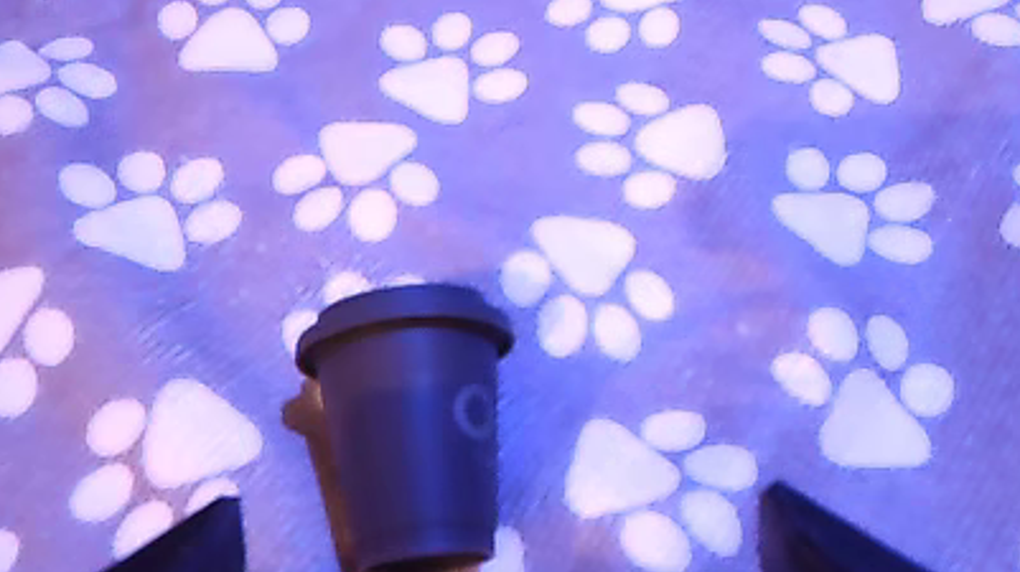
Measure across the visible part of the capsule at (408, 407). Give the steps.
Physical span ≈ 4.2 cm
Edge pixels: (400, 285), (419, 561)
Apparent span = √((419 - 400)² + (561 - 285)²) = 277 px
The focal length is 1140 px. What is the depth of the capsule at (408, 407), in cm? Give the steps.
Depth = focal length · physical span / apparent span = 1140 · 4.2 / 277 = 17.3 cm
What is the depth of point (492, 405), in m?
0.183
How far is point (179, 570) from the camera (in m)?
0.107
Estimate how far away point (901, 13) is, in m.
0.259
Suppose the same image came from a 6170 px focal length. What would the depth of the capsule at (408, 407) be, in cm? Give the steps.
Depth = focal length · physical span / apparent span = 6170 · 4.2 / 277 = 93.6 cm
